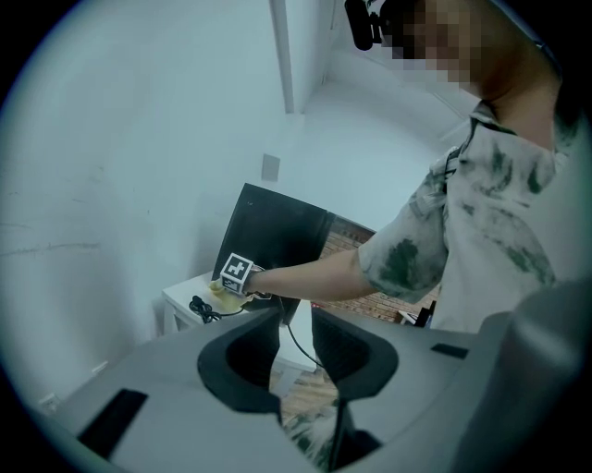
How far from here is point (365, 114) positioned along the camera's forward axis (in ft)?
4.242

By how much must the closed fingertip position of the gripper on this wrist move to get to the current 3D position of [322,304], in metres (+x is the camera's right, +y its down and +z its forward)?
(0.290, 0.703, 1.344)

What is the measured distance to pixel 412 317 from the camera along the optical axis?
124.7 cm

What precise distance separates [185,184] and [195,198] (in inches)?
3.66

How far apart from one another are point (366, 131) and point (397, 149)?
42.8cm

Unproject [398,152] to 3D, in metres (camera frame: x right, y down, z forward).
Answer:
(1.218, -1.001, 1.292)

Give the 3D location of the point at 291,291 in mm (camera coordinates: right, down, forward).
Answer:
(-9, 130, 317)

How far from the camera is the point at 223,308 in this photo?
1.554 feet

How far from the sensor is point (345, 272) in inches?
10.98

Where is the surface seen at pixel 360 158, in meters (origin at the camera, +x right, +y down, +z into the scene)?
(0.686, -0.835, 1.293)

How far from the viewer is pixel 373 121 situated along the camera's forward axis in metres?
1.294

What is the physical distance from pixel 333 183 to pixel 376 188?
18.17 inches

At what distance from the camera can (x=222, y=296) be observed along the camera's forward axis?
0.452m

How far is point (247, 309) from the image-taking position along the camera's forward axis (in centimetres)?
55.6

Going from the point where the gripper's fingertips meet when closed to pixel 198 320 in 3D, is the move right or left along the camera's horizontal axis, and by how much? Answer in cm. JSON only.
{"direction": "left", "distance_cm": 33.1}

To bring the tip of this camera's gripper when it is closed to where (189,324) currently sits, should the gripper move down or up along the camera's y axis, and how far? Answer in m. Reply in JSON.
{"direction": "down", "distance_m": 0.261}

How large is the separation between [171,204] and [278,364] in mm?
705

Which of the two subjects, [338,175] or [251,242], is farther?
[338,175]

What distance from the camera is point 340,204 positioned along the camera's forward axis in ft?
4.267

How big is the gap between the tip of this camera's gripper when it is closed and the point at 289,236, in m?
0.435

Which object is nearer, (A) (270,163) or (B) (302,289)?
(B) (302,289)

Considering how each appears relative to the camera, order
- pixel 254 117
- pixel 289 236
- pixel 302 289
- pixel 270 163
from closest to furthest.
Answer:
pixel 302 289
pixel 289 236
pixel 254 117
pixel 270 163

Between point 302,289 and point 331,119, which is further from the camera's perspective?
point 331,119

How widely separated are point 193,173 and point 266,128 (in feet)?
2.468

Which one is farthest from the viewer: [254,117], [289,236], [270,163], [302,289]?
[270,163]

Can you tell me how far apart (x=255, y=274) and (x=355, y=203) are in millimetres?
1246

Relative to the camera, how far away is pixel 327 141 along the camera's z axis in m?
1.294
